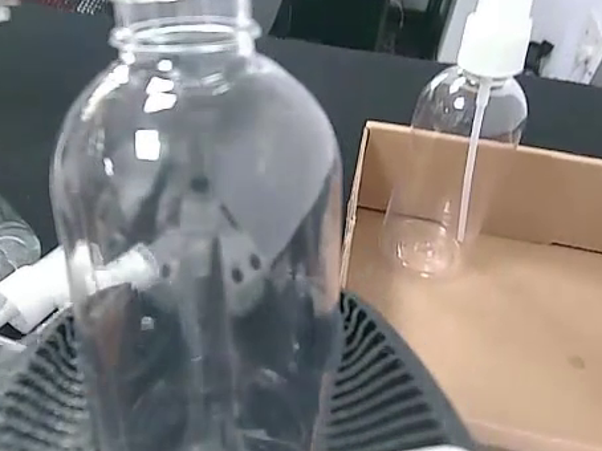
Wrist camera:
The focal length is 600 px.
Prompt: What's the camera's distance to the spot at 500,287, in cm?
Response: 32.0cm

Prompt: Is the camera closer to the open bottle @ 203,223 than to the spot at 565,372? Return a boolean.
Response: true

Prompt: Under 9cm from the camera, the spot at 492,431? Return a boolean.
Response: false

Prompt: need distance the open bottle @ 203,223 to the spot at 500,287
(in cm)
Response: 23.9cm

